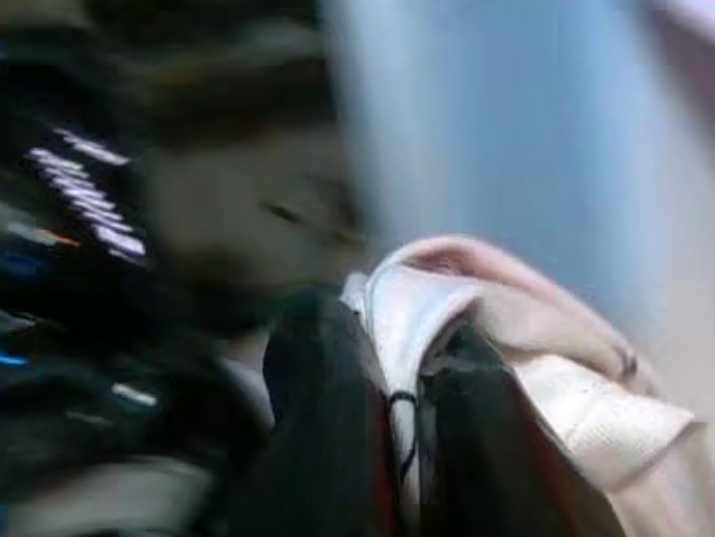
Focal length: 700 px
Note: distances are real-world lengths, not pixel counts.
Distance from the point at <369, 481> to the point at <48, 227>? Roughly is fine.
About 28 in
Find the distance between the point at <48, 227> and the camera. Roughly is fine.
About 27 in
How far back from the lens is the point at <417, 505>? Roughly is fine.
About 3 in
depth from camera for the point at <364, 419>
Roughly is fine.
About 3 in
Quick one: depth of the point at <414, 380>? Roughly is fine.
About 3 in
